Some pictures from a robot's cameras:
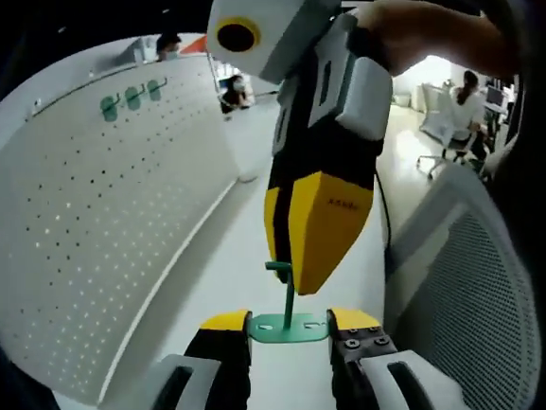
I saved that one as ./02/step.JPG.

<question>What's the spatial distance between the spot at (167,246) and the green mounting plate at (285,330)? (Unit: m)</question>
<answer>approx. 0.343 meters</answer>
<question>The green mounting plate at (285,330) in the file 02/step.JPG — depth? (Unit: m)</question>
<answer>approx. 0.089 meters</answer>
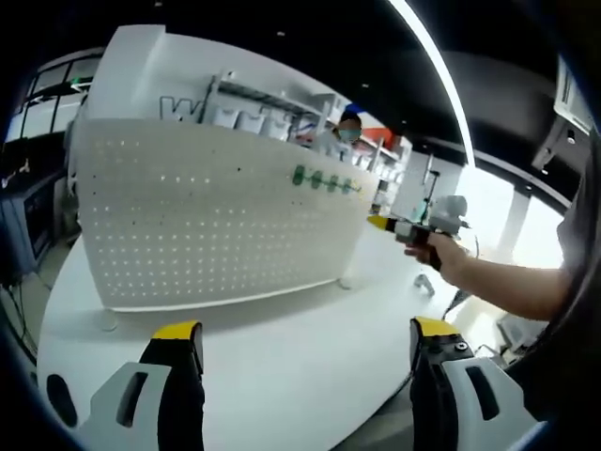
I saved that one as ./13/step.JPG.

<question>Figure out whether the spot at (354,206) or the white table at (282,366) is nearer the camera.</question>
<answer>the white table at (282,366)</answer>
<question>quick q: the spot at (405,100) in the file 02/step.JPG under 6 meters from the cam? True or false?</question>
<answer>true</answer>
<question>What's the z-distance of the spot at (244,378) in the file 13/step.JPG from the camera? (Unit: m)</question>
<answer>approx. 0.266 meters</answer>
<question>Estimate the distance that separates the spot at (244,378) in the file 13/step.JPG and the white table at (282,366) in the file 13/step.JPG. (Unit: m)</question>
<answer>approx. 0.077 meters</answer>
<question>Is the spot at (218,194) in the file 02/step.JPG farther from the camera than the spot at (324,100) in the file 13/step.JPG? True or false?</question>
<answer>false</answer>
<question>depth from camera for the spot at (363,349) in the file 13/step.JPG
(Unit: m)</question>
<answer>approx. 0.393 meters</answer>
